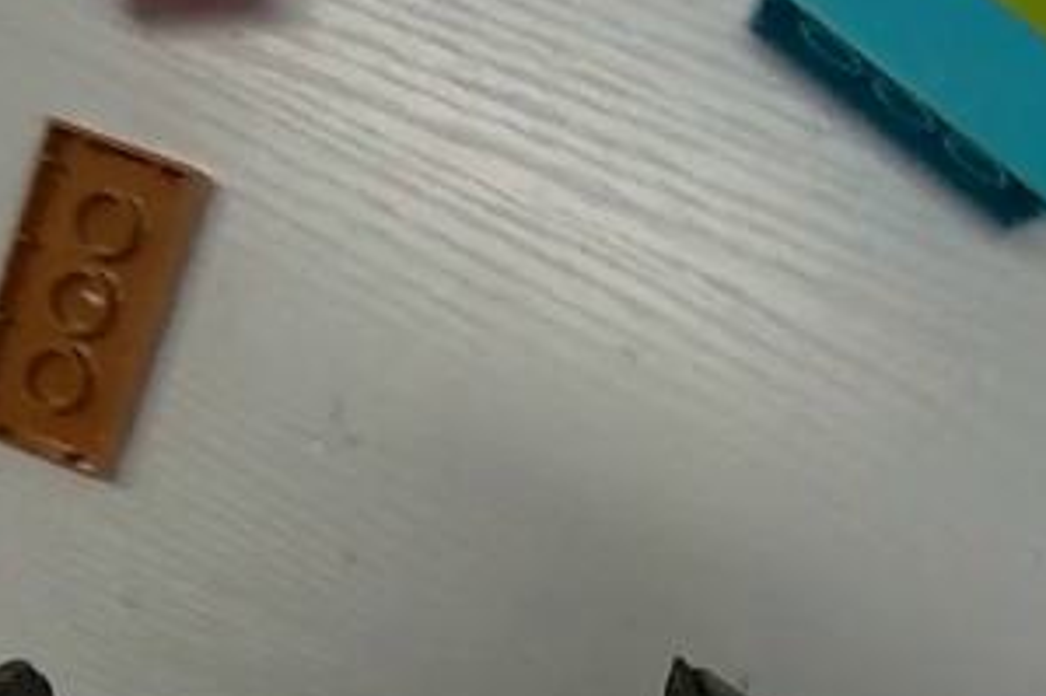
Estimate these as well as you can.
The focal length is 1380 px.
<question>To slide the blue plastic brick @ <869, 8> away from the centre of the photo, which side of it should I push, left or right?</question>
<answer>left</answer>
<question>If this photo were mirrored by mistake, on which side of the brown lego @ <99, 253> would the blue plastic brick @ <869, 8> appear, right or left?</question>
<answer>left</answer>
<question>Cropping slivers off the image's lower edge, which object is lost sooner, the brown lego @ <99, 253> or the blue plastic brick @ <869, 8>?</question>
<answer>the brown lego</answer>
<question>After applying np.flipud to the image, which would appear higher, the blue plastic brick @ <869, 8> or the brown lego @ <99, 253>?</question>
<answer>the brown lego</answer>
